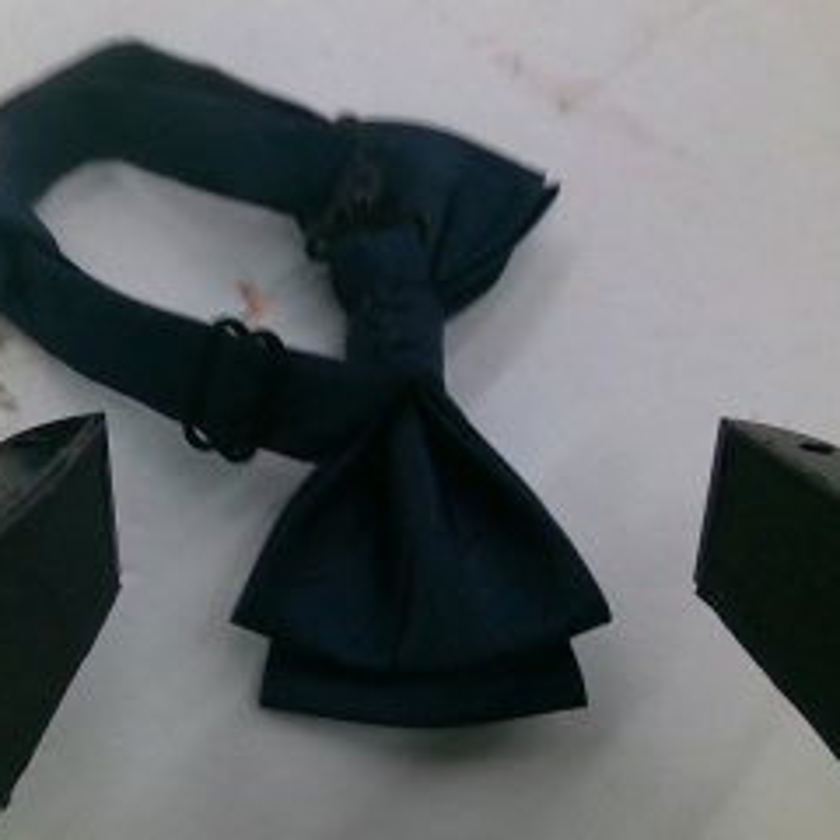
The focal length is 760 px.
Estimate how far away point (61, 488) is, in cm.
8.3
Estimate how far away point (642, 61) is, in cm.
18.6
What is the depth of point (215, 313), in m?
0.15
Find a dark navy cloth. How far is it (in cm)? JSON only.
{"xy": [421, 596], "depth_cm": 11.6}
